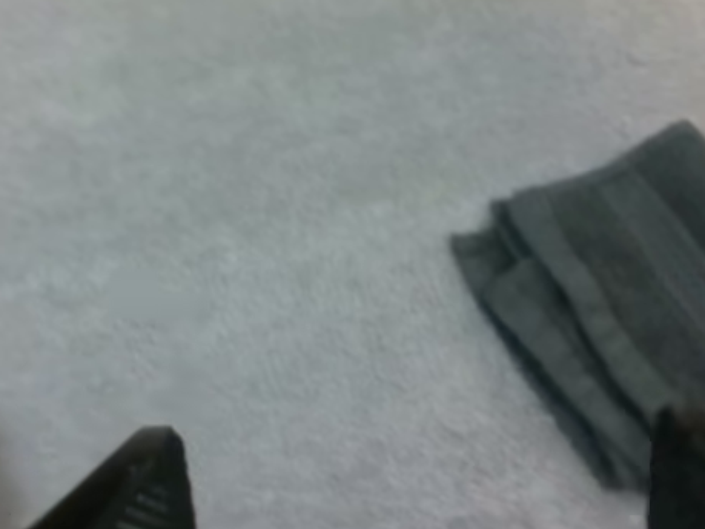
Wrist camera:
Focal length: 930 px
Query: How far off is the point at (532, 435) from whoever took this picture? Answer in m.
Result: The camera is 0.381 m from the point at (532, 435).
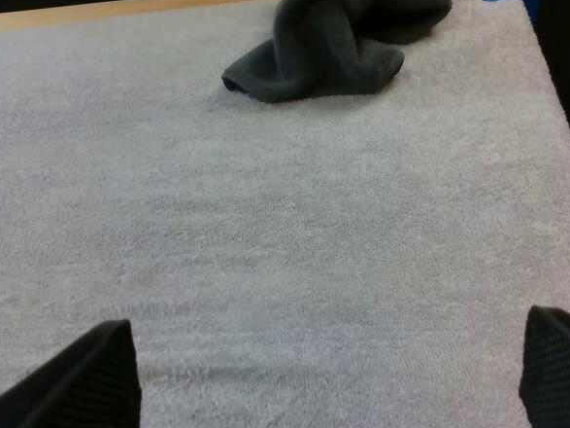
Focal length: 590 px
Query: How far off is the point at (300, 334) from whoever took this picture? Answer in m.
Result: The camera is 0.364 m from the point at (300, 334).
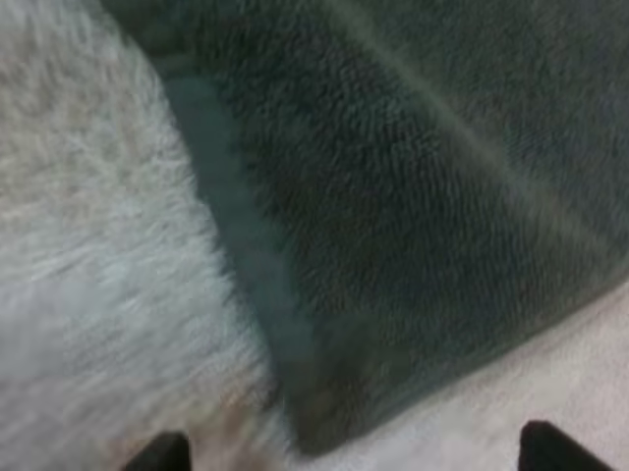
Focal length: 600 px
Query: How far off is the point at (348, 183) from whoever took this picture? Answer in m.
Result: The camera is 0.145 m from the point at (348, 183).
